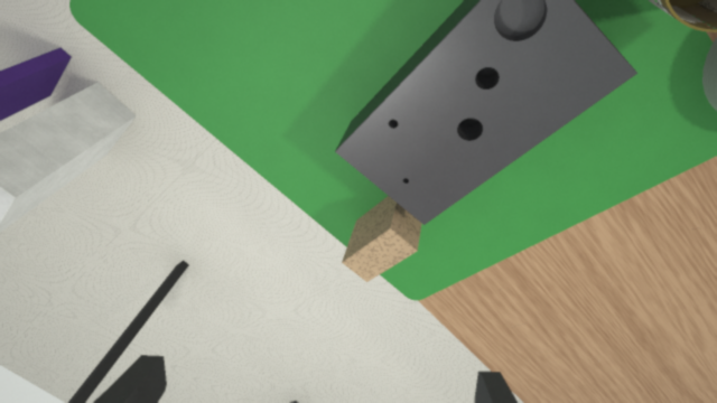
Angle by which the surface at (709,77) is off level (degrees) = 90
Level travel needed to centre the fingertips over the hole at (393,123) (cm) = 3.8
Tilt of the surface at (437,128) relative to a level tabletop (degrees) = 0
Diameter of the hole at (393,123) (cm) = 0.8
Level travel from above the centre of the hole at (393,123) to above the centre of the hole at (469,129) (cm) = 5.6
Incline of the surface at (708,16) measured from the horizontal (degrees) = 90
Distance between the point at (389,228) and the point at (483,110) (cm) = 13.0
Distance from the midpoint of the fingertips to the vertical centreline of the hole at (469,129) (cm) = 5.5
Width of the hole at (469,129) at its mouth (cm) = 1.8
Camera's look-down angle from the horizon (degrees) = 51
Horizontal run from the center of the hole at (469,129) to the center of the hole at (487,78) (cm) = 3.9
